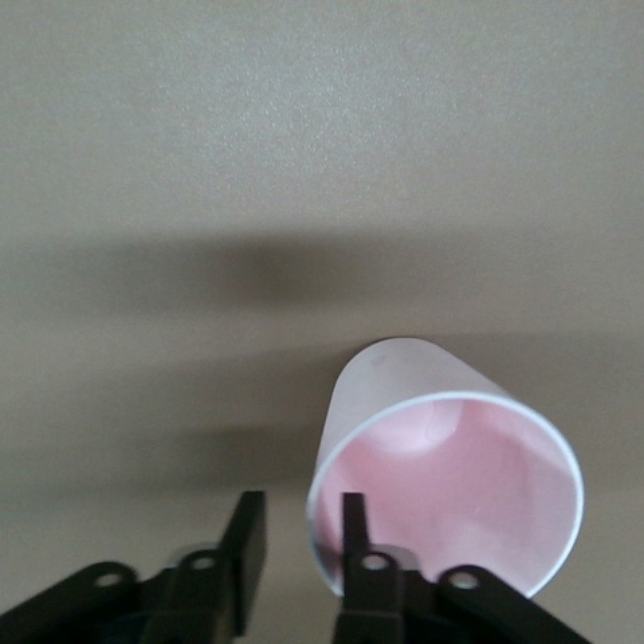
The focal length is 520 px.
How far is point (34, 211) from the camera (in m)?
0.190
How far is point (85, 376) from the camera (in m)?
0.207
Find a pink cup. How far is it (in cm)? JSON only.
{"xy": [470, 479], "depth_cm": 19.5}
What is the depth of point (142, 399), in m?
0.212
